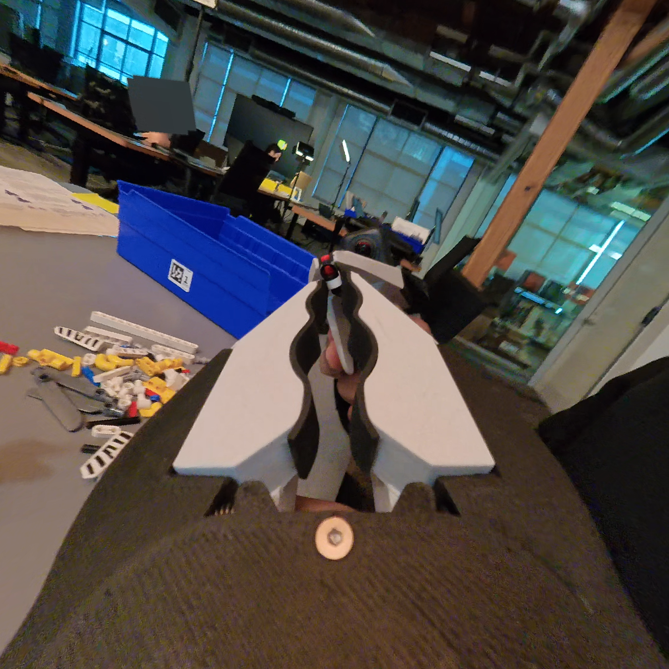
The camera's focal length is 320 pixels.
Q1. Estimate depth: the surface at (422, 64).
A. 5.57m
B. 2.63m
C. 3.83m
A1. C. 3.83m

Q2. Estimate the real-world distance between the surface at (286, 341) and the surface at (92, 176).
A. 4.08m
B. 7.96m
A2. A. 4.08m

Q3. i need the depth for the surface at (92, 176)
A. 3.08m
B. 1.72m
C. 5.52m
A3. A. 3.08m

Q4. What distance separates the surface at (605, 323) from the camera?
A. 6.50m
B. 2.98m
A4. B. 2.98m

